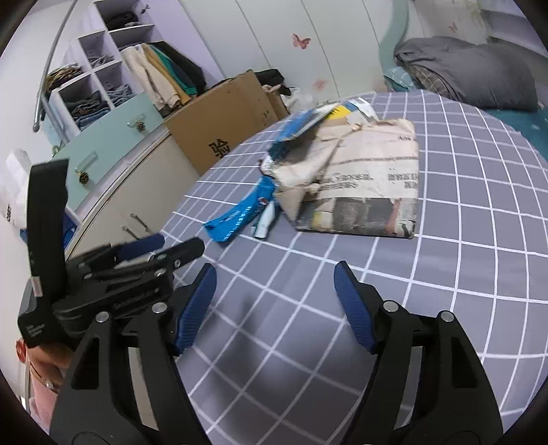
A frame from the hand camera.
Q1. Say which is nearer to the lens: the surface at (x=348, y=121) or the surface at (x=158, y=126).
[A] the surface at (x=158, y=126)
[B] the surface at (x=348, y=121)
A1. B

Q2. quick check: the surface at (x=190, y=305) or the surface at (x=403, y=281) closer to cam?
[A] the surface at (x=403, y=281)
[B] the surface at (x=190, y=305)
A2. B

Q3. Assess if the surface at (x=129, y=295) is at a larger distance from the camera than the surface at (x=314, y=183).
[A] Yes
[B] No
A3. B

